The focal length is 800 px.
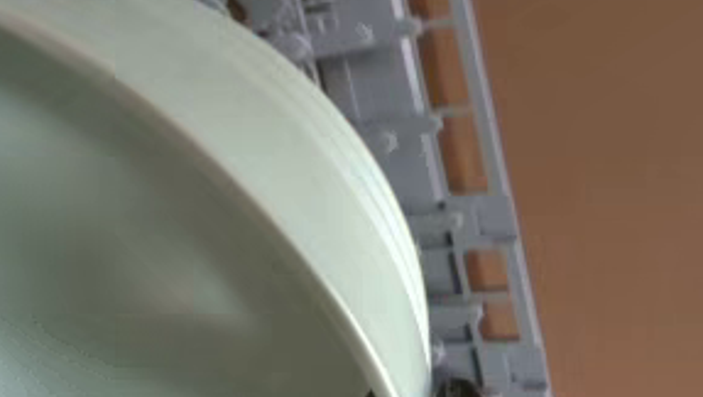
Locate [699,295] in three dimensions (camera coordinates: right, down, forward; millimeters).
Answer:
(257, 71, 573)

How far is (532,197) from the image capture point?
61.6cm

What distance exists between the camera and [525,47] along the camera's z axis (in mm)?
593

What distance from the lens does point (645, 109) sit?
1.845ft

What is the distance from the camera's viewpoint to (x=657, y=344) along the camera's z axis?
0.596 meters

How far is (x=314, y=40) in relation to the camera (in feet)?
1.476

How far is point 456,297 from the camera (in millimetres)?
482

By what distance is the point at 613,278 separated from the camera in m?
0.600

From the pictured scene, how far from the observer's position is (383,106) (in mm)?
482

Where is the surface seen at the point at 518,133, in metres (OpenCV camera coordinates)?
(0.131, -0.051, 0.610)

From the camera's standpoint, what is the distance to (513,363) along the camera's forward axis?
0.467 metres
